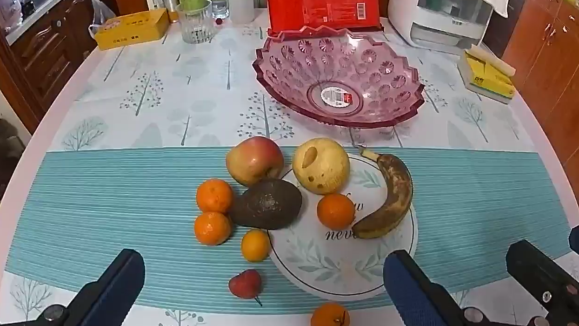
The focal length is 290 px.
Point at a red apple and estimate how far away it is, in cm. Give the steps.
Pixel: (254, 159)
Endpoints: (227, 170), (280, 151)
Span in the image = sqrt((280 - 227)**2 + (170 - 151)**2) = 56 px
Real span ~ 6.8 cm
Depth = focal length * real span / span in the image = 290 * 6.8 / 56 = 35.2 cm
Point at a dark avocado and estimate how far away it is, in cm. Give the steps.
Pixel: (265, 204)
Endpoints: (235, 198), (301, 208)
Span in the image = sqrt((301 - 235)**2 + (208 - 198)**2) = 67 px
Real span ~ 7.6 cm
Depth = focal length * real span / span in the image = 290 * 7.6 / 67 = 32.9 cm
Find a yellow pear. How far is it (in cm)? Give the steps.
Pixel: (321, 165)
Endpoints: (291, 166), (349, 166)
Span in the image = 349 - 291 = 58 px
Real span ~ 7.0 cm
Depth = focal length * real span / span in the image = 290 * 7.0 / 58 = 35.0 cm
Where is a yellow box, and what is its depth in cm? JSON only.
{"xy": [130, 28], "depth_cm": 58.9}
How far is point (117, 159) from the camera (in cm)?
40.5
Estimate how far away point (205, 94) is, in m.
0.485
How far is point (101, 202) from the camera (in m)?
0.360
